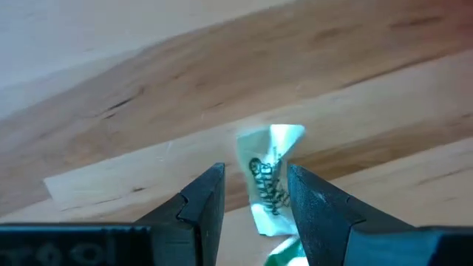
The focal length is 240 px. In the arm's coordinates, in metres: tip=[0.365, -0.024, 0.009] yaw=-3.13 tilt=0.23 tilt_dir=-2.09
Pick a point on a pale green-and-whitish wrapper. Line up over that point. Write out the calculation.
Pale green-and-whitish wrapper: pixel (264, 146)
Where the gripper would land: (257, 173)
Error right in the picture ≈ 0.003 m
Error up in the picture ≈ 0.013 m
Picture right, in the arm's axes = (cos(yaw), sin(yaw)) = (cos(-3.13), sin(-3.13)) = (-1.000, -0.012)
Picture up, in the arm's axes = (-sin(yaw), cos(yaw)) = (0.012, -1.000)
Move = error right * picture right + error up * picture up = 0.003 * (-1.000, -0.012) + 0.013 * (0.012, -1.000) = (-0.003, -0.013) m
New position = tip + move = (0.365, -0.024) + (-0.003, -0.013) = (0.362, -0.037) m
Length of the move = sqrt((-0.003)^2 + (-0.013)^2) = 0.013 m
Lined up already (within 0.02 m)? 0.013 < 0.02, so yes
